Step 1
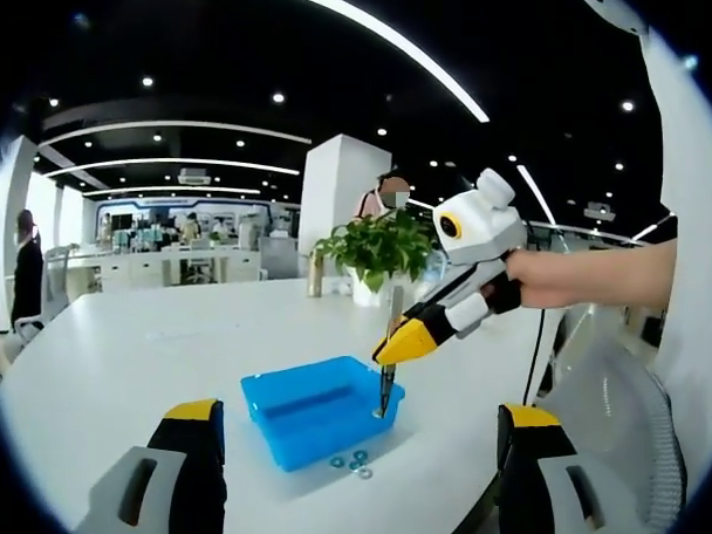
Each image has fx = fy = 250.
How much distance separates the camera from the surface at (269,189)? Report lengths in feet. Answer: 16.7 feet.
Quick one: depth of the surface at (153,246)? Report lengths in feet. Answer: 11.9 feet.
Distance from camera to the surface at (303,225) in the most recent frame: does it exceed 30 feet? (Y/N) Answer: N.
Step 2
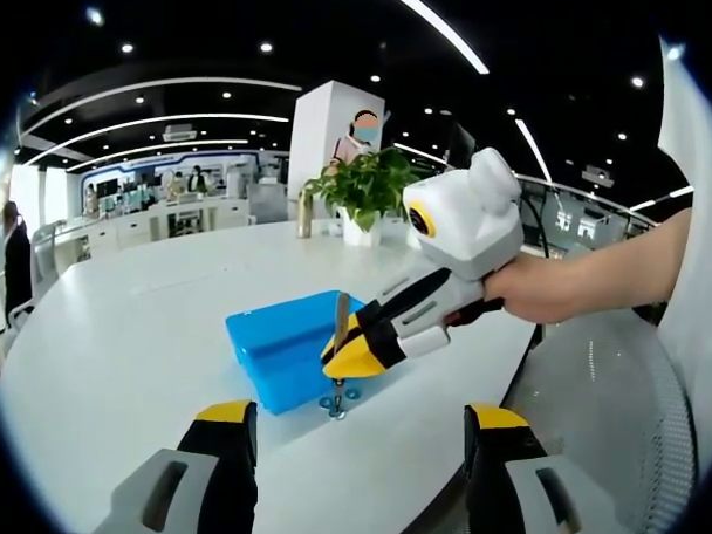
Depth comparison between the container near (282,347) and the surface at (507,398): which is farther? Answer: The container near (282,347).
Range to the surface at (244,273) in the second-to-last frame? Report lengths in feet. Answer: 8.4 feet.
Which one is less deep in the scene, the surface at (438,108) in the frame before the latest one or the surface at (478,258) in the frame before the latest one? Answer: The surface at (478,258) in the frame before the latest one.
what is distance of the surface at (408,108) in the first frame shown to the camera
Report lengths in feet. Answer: 7.7 feet.
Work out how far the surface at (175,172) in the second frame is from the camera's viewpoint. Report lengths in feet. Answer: 13.0 feet.
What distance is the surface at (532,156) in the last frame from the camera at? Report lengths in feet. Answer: 10.6 feet.
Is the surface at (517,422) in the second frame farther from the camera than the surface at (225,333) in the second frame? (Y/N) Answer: N.
